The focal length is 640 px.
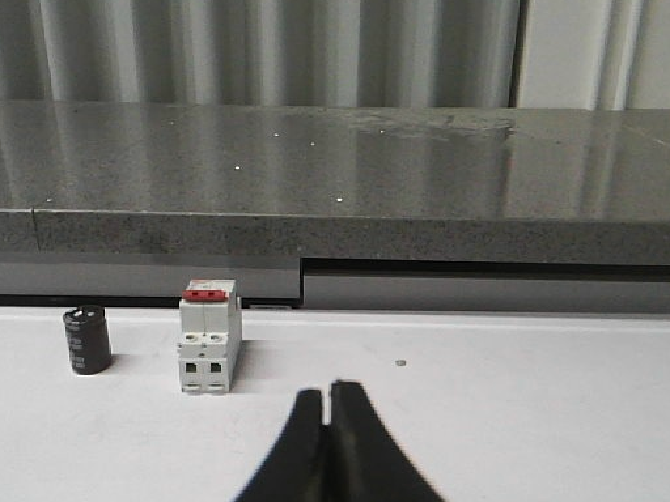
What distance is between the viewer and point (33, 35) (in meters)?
1.10

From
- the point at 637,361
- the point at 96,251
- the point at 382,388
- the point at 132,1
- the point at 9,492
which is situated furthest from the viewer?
the point at 132,1

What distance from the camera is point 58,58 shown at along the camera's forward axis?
109.0 cm

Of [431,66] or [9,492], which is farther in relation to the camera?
[431,66]

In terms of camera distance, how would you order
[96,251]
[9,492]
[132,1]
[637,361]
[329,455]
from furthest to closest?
[132,1]
[96,251]
[637,361]
[9,492]
[329,455]

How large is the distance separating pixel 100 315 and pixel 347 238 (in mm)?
210

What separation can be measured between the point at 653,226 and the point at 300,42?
718 millimetres

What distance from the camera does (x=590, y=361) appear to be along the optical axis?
0.53m

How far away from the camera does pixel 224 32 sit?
1090mm

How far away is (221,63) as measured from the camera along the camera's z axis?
1.10 metres

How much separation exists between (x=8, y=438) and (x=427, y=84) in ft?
2.82

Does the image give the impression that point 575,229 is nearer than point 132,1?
Yes

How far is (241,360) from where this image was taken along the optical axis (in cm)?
51.9

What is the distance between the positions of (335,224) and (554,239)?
0.19 meters

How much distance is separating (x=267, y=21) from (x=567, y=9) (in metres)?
0.49

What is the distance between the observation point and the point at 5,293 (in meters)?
0.60

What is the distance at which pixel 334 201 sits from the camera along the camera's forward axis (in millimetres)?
587

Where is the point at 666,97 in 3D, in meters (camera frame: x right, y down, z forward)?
(0.563, -0.261, 1.118)

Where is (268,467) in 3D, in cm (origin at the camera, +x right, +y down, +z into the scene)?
(-0.9, 2.9, 8.5)

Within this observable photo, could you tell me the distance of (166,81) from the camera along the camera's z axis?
113.1cm

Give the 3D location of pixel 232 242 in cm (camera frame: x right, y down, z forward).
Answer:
(-8.9, -0.7, 55.7)

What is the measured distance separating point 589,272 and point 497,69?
1.953ft

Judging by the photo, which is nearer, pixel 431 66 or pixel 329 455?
pixel 329 455
